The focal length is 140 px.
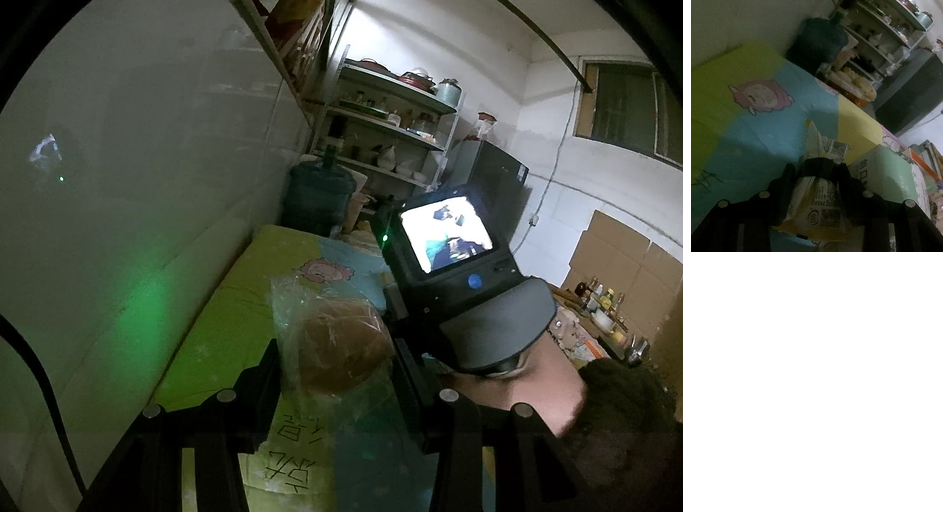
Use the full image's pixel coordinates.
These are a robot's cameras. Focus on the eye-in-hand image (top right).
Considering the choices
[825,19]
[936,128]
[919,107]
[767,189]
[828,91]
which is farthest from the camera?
[919,107]

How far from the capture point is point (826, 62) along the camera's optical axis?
77.2 centimetres

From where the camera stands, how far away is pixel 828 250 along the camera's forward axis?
8.5cm

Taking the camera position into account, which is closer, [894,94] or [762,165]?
[762,165]

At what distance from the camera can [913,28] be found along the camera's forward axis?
1.316m

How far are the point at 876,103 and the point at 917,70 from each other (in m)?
0.774

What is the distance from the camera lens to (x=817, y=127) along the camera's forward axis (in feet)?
0.603

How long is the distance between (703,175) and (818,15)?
3.651 ft

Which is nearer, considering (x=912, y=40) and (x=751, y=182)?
(x=751, y=182)

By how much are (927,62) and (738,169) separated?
1949 millimetres

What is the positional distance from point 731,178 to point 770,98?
11.0 cm

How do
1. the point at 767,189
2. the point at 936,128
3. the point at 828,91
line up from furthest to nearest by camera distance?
the point at 936,128 → the point at 828,91 → the point at 767,189

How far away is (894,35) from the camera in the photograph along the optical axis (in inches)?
54.50

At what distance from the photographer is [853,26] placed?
57.86 inches

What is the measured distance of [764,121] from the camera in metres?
0.146

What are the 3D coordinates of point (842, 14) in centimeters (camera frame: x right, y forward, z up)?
(13.9, 59.5, 61.0)

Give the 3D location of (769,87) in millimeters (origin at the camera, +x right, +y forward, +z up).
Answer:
(-65, 183, 52)

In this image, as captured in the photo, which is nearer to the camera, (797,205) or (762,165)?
(797,205)

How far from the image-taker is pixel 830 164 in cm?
11.6

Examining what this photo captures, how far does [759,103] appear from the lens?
157mm

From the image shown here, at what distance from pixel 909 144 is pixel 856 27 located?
1.828 metres

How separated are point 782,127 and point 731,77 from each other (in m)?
0.101

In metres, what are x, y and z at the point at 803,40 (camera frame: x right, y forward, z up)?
(-0.076, 0.688, 0.475)
